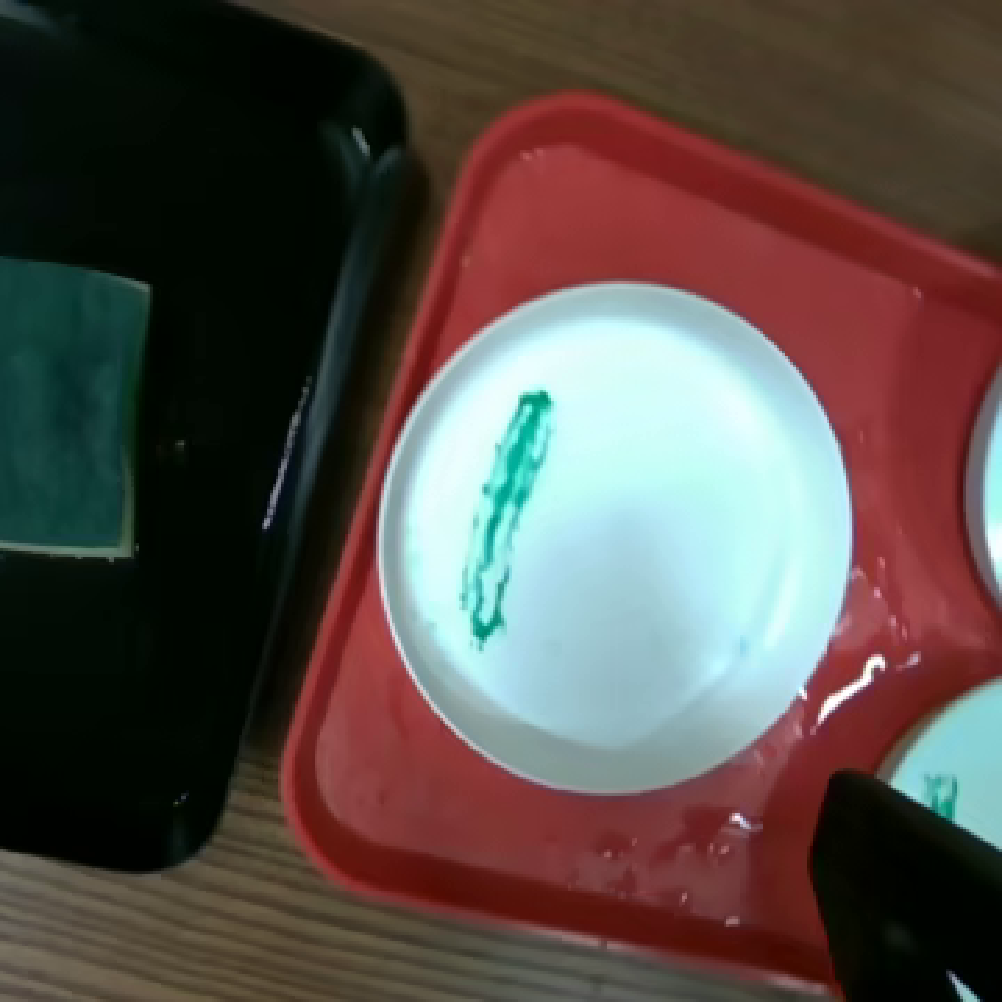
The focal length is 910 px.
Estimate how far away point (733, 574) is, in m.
0.354
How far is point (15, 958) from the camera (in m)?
0.311
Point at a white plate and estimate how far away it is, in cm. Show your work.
Location: (616, 527)
Edge pixels: (615, 285), (615, 791)
Span in the image = 791 − 285 = 506 px
True span ≈ 18.5 cm
Depth = focal length × true span ÷ span in the image = 910 × 18.5 ÷ 506 = 33.3 cm
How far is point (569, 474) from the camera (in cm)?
34.0
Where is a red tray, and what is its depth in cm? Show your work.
Location: (602, 196)
Edge pixels: (593, 937), (814, 189)
Span in the image = √((814 − 593)² + (937 − 189)²) = 780 px
True span ≈ 29.9 cm
Depth = focal length × true span ÷ span in the image = 910 × 29.9 ÷ 780 = 34.9 cm
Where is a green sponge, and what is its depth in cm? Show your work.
Location: (40, 499)
Edge pixels: (35, 553), (54, 264)
Span in the image = √((54 − 35)² + (553 − 264)²) = 290 px
True span ≈ 9.5 cm
Depth = focal length × true span ÷ span in the image = 910 × 9.5 ÷ 290 = 29.8 cm
